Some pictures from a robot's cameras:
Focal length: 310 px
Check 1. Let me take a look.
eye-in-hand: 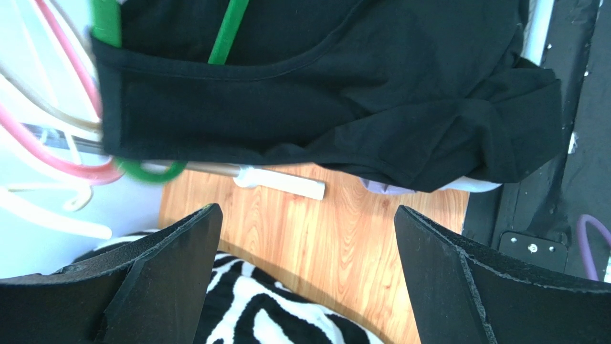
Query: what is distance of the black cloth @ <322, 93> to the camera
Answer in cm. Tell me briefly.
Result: It's 27.0 cm away.
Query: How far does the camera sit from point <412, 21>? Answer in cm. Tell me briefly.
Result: 30.3 cm.
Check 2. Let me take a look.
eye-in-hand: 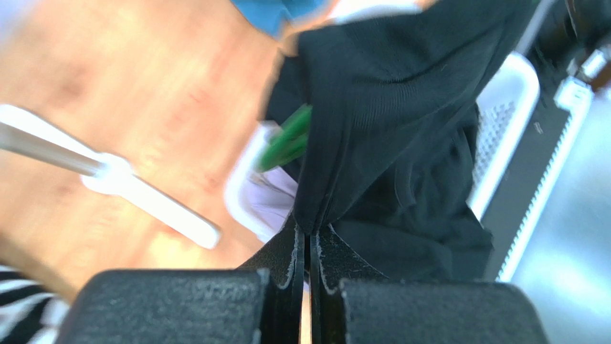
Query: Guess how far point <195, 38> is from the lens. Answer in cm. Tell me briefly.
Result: Maybe 51.0 cm.
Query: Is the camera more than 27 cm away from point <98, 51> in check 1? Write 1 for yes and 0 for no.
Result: 0
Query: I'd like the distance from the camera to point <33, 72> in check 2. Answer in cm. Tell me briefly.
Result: Roughly 50.3 cm from the viewpoint.
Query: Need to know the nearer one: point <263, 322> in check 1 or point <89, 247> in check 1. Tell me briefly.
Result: Point <263, 322> in check 1 is closer to the camera.
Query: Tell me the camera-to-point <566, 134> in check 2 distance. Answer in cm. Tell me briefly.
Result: Approximately 47.2 cm.
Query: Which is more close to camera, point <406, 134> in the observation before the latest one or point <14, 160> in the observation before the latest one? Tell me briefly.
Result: Pretty sure it's point <406, 134> in the observation before the latest one.
